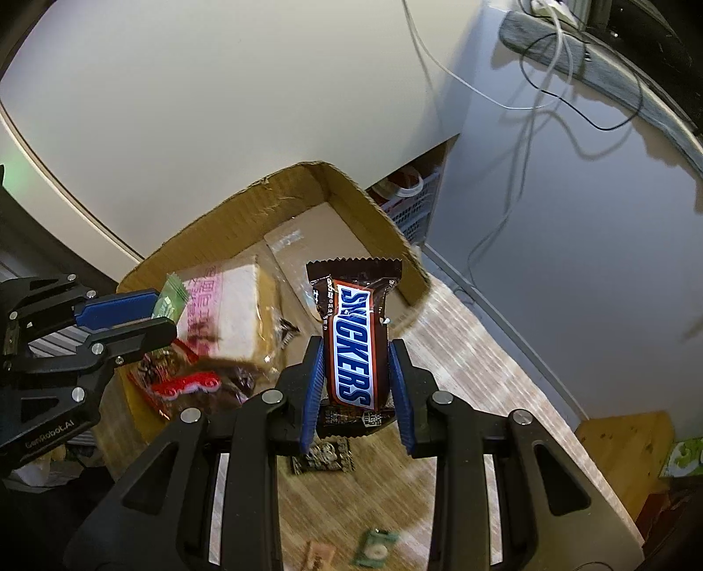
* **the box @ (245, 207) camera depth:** 235mm.
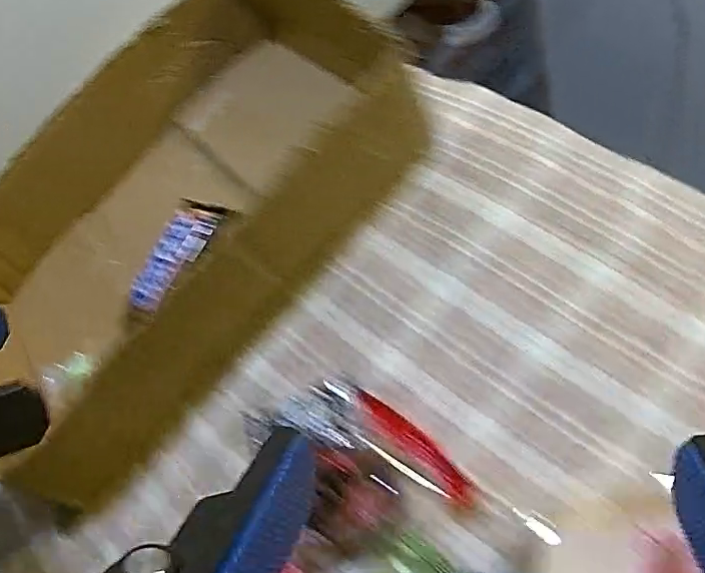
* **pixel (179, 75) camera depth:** 347mm.
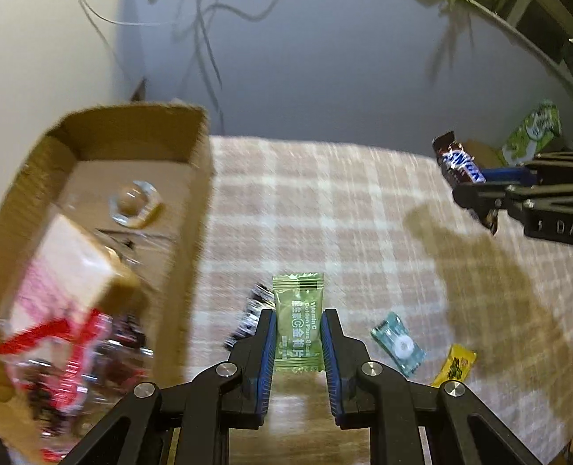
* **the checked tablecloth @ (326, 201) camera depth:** 230mm.
